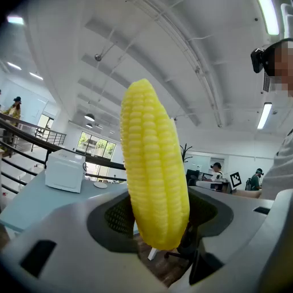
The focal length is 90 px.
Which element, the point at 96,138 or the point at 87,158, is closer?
the point at 87,158

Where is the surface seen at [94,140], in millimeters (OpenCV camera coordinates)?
(-4545, -513, 7203)

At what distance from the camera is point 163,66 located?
6.065ft

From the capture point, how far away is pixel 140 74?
94.50 inches

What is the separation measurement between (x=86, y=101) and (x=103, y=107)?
1121 millimetres

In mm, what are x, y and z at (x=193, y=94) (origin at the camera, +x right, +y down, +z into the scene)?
(1544, -1797, 2386)

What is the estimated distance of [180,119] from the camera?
13.609 feet

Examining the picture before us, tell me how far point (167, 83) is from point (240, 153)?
4175 millimetres

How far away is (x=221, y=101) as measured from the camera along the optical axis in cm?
188.2

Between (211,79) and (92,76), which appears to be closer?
(211,79)

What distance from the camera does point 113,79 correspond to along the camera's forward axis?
2.72 meters

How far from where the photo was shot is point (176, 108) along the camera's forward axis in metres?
3.55

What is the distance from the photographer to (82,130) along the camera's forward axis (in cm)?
650.9

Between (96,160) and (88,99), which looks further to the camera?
(88,99)

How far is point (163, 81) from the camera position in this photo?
2.27 metres

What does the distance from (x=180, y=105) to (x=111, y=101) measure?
360.6 cm

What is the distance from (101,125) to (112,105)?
2.48 metres
